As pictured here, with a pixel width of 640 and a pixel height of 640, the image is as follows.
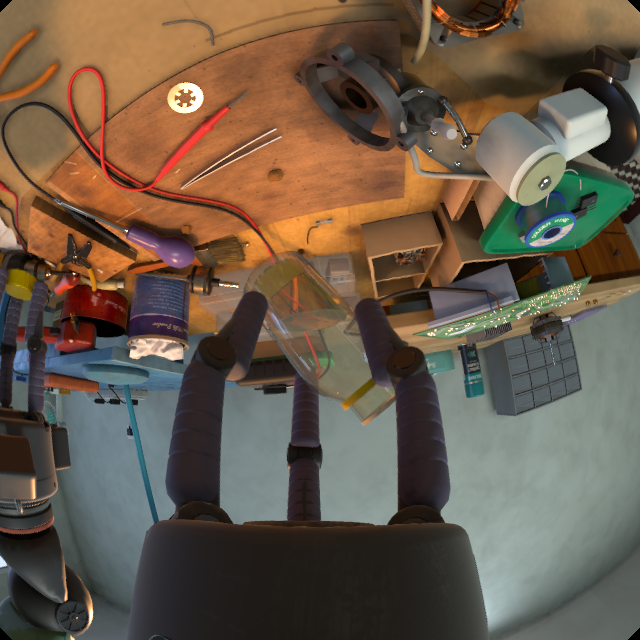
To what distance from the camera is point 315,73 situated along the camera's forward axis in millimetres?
120

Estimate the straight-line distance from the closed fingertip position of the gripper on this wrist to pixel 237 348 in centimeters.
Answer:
4.7

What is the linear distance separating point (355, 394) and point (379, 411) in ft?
0.045

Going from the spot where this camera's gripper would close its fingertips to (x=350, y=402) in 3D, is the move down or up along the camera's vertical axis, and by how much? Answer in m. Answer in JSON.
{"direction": "down", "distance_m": 0.026}

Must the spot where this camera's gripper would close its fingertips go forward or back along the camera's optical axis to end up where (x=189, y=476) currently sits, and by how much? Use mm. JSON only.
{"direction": "back", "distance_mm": 81}

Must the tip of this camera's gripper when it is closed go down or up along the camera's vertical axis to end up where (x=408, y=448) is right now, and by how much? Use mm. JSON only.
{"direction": "down", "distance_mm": 21}

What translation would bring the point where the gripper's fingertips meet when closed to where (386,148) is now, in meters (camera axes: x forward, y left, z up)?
(0.011, -0.047, 0.119)

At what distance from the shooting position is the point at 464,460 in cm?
89.9

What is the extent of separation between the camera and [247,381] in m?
0.358

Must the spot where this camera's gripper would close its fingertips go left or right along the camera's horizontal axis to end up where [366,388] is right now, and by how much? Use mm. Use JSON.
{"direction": "right", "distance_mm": 26}

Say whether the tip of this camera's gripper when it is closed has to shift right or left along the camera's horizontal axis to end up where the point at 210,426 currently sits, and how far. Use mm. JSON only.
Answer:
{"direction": "left", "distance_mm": 23}

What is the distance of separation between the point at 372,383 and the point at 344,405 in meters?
0.018

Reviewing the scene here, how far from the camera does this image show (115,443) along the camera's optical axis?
1124 mm

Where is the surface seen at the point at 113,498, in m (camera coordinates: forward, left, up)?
(1.026, 1.262, -1.091)

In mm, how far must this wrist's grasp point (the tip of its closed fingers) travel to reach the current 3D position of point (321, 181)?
183

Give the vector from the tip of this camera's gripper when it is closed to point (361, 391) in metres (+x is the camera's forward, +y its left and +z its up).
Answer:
(-0.013, -0.024, -0.020)

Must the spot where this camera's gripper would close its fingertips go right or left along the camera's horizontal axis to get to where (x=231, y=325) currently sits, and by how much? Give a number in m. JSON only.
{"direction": "left", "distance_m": 0.029}

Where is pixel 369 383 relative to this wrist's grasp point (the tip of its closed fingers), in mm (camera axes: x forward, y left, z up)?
(-12, -27, -16)

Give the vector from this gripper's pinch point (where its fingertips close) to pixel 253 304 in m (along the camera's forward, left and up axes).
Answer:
(-0.016, 0.024, 0.019)
